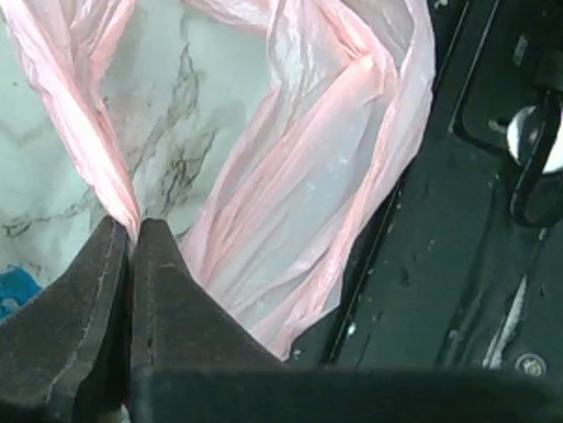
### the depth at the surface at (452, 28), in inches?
The depth of the surface at (452, 28) is 13.9 in.

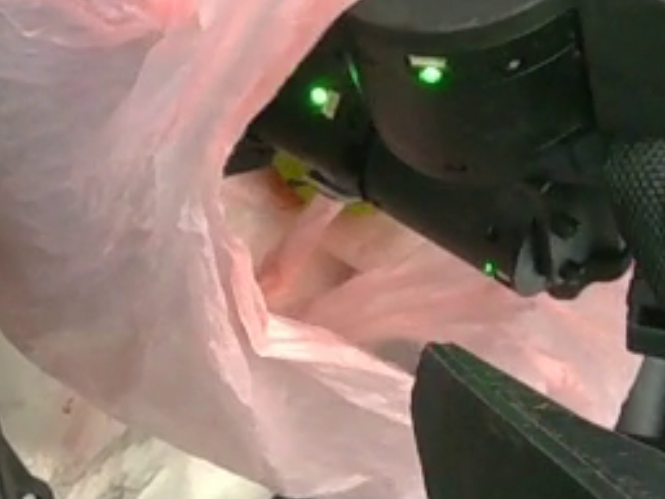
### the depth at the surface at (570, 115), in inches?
The depth of the surface at (570, 115) is 8.4 in.

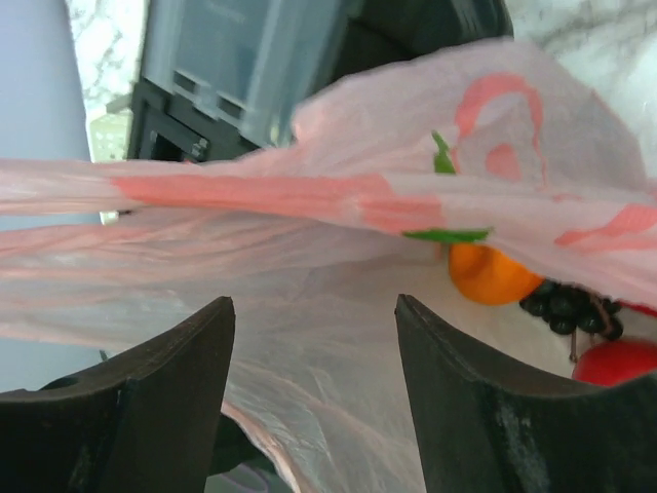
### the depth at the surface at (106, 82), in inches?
The depth of the surface at (106, 82) is 27.4 in.

